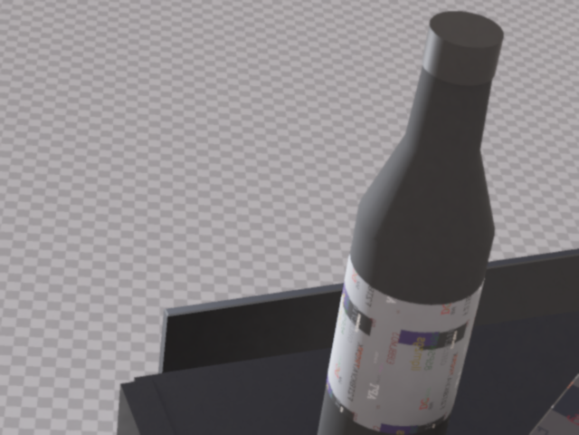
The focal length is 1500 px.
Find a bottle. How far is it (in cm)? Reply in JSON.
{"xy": [419, 249], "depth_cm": 61.9}
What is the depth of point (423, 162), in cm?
61.1
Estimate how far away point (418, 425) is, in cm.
67.6
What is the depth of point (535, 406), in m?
0.764
